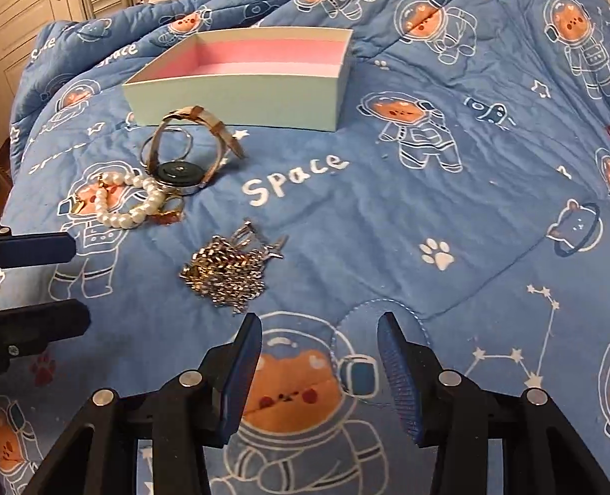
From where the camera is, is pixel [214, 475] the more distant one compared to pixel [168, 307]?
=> No
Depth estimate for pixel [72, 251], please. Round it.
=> 6 inches
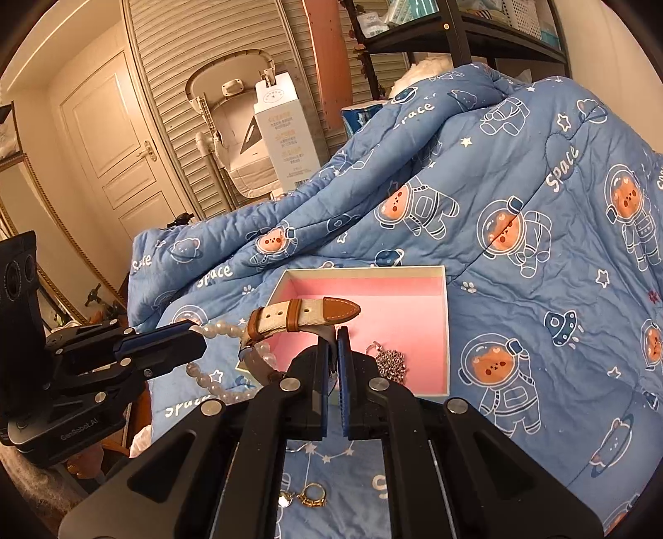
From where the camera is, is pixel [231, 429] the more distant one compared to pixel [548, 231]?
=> No
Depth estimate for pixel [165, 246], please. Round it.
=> 15 inches
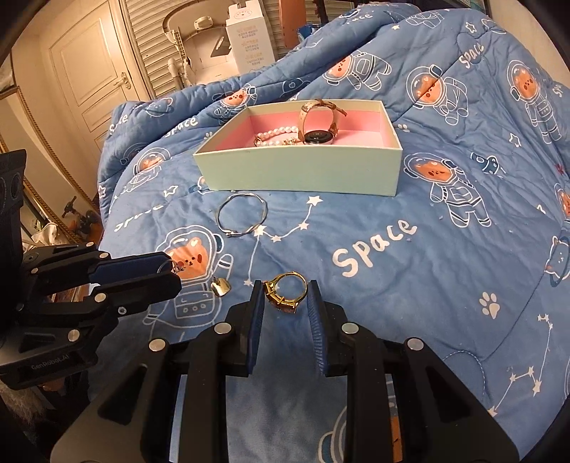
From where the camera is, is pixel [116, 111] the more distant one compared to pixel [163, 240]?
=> Yes
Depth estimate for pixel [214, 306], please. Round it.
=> 5 inches
